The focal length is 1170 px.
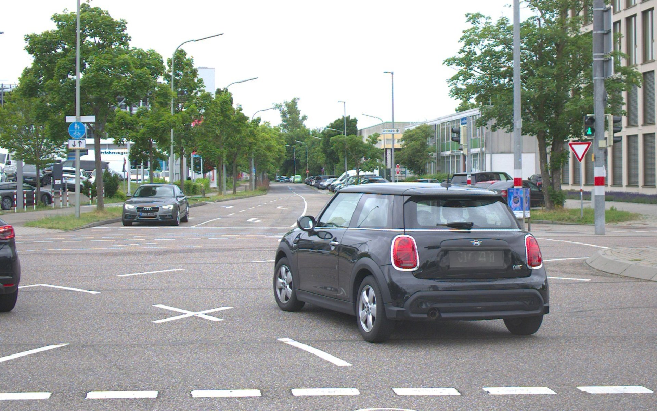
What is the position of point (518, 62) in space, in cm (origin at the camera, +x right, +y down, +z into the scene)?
(760, -547, 4642)

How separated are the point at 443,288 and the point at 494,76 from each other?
3571 cm

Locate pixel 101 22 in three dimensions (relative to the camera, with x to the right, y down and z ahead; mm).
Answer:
(-8331, -6563, 43449)

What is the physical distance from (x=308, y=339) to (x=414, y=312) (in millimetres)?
1339

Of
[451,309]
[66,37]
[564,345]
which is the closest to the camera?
[451,309]

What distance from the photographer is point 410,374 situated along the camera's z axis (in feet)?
29.5

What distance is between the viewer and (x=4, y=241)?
1185 centimetres

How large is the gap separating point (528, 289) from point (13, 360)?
433cm

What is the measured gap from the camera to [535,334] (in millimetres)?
10699

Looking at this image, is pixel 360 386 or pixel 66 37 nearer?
pixel 360 386

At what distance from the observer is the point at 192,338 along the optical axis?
1077cm

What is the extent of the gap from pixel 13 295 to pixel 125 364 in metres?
2.97

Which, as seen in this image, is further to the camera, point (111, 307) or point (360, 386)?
point (111, 307)

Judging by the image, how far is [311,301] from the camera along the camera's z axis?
12414mm

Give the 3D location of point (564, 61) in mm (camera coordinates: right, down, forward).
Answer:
(9215, -5385, 45423)

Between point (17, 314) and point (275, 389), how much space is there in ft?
16.1

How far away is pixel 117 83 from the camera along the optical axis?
4199 centimetres

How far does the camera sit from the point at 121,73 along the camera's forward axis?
153 feet

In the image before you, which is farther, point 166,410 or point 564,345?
point 564,345

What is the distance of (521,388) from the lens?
8503 mm

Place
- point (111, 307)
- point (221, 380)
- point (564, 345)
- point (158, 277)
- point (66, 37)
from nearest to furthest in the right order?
point (221, 380), point (564, 345), point (111, 307), point (158, 277), point (66, 37)

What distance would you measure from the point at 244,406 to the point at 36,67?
38.5 m

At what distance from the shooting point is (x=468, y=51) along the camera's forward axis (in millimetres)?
45150
